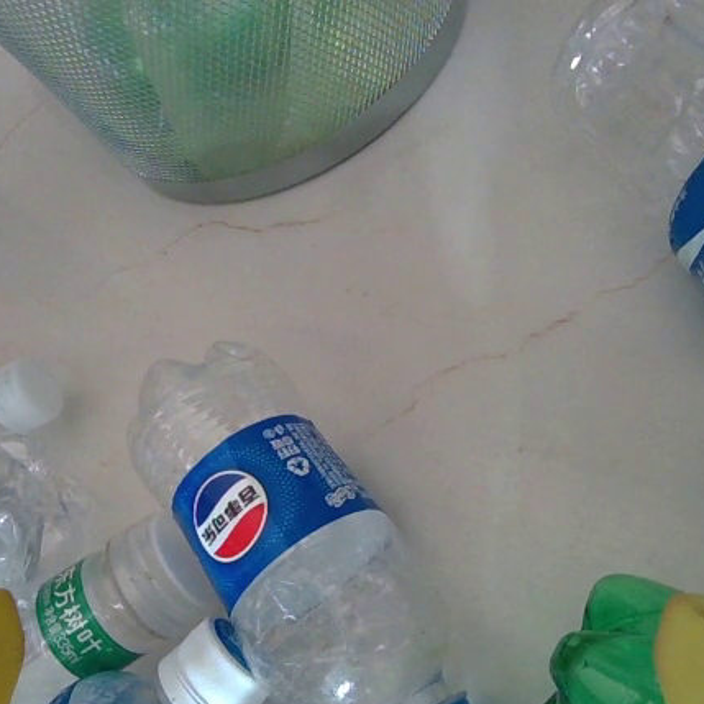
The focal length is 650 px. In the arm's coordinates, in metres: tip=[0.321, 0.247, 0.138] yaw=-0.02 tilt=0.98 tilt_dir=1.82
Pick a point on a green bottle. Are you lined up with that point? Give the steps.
Green bottle: pixel (596, 698)
Where the gripper would land if lowered vertically: (484, 670)
Error right in the picture ≈ 0.032 m
Error up in the picture ≈ -0.009 m
Picture right, in the arm's axes = (cos(yaw), sin(yaw)) = (cos(-0.02), sin(-0.02)) = (1.000, -0.020)
Picture up, in the arm's axes = (-sin(yaw), cos(yaw)) = (0.020, 1.000)
Move = error right * picture right + error up * picture up = 0.032 * (1.000, -0.020) + (-0.009) * (0.020, 1.000) = (0.032, -0.010) m
Target = tip + move = (0.321, 0.247) + (0.032, -0.010) = (0.353, 0.237) m
Length of the move = sqrt(0.032^2 + (-0.010)^2) = 0.034 m
Lined up (within 0.02 m)? 0.034 >= 0.02, so no
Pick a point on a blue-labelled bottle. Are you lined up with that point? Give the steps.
Blue-labelled bottle: pixel (301, 558)
Where the gripper would land if lowered vertically: (484, 670)
Error right in the picture ≈ -0.039 m
Error up in the picture ≈ 0.026 m
Picture right, in the arm's axes = (cos(yaw), sin(yaw)) = (cos(-0.02), sin(-0.02)) = (1.000, -0.020)
Picture up, in the arm's axes = (-sin(yaw), cos(yaw)) = (0.020, 1.000)
Move = error right * picture right + error up * picture up = -0.039 * (1.000, -0.020) + 0.026 * (0.020, 1.000) = (-0.038, 0.027) m
Target = tip + move = (0.321, 0.247) + (-0.038, 0.027) = (0.283, 0.274) m
Length of the move = sqrt((-0.038)^2 + 0.027^2) = 0.047 m
Lined up (within 0.02 m)? 0.047 >= 0.02, so no
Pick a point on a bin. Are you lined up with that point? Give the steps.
Bin: pixel (219, 82)
Where the gripper would land if lowered vertically: (484, 670)
Error right in the picture ≈ -0.071 m
Error up in the picture ≈ 0.211 m
Picture right, in the arm's axes = (cos(yaw), sin(yaw)) = (cos(-0.02), sin(-0.02)) = (1.000, -0.020)
Picture up, in the arm's axes = (-sin(yaw), cos(yaw)) = (0.020, 1.000)
Move = error right * picture right + error up * picture up = -0.071 * (1.000, -0.020) + 0.211 * (0.020, 1.000) = (-0.067, 0.212) m
Target = tip + move = (0.321, 0.247) + (-0.067, 0.212) = (0.254, 0.459) m
Length of the move = sqrt((-0.067)^2 + 0.212^2) = 0.222 m
Lined up (within 0.02 m)? 0.222 >= 0.02, so no
